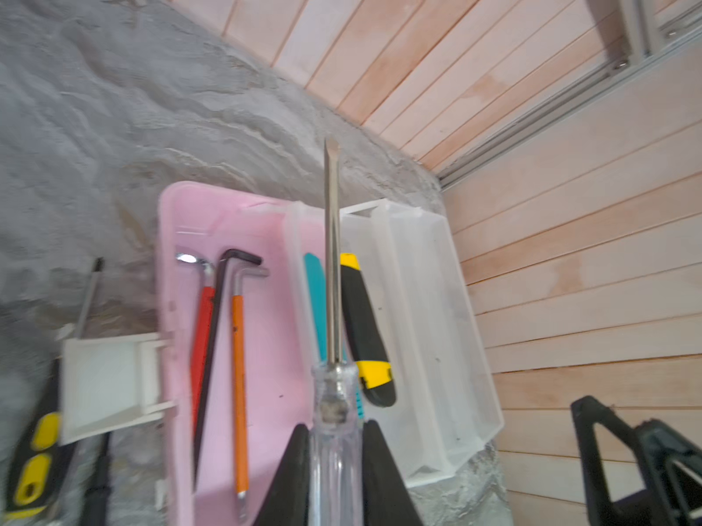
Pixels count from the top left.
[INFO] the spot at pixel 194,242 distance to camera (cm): 28.2
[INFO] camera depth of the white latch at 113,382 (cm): 16.2
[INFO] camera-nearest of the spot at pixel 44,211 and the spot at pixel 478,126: spot at pixel 44,211
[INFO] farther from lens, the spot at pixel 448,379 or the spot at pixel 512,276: spot at pixel 512,276
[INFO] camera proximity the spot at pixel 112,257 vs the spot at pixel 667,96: spot at pixel 112,257
